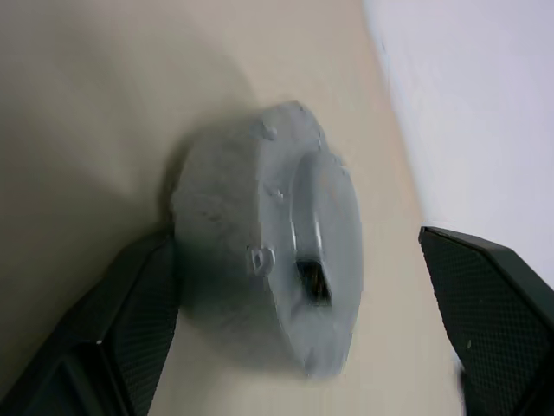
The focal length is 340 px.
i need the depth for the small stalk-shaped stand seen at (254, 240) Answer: no small stalk-shaped stand in this image
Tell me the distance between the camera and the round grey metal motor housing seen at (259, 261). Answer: 7 centimetres
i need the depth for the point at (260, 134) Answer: 9 centimetres
